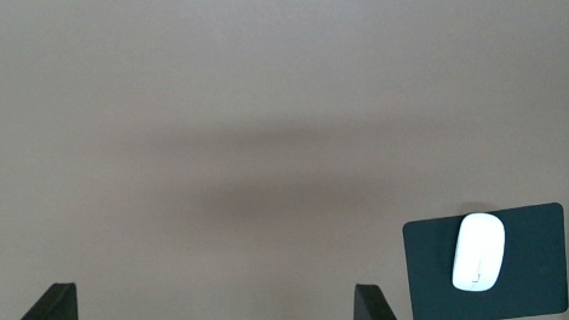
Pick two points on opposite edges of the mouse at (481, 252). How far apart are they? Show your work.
Physical span: about 6.2 cm
Opposite edges: (455, 249), (502, 255)
Span in pixels = sqrt((502 - 455)^2 + (255 - 249)^2) = 47 px
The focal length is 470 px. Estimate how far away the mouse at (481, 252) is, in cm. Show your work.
Distance from the camera = focal length * physical span / span in pixels = 470 * 6.2 / 47 = 62.0 cm
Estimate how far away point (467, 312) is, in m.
0.649
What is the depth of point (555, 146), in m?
0.592
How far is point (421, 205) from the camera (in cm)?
62.4
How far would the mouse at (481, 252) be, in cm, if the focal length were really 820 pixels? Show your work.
Distance from the camera = focal length * physical span / span in pixels = 820 * 6.2 / 47 = 108.2 cm
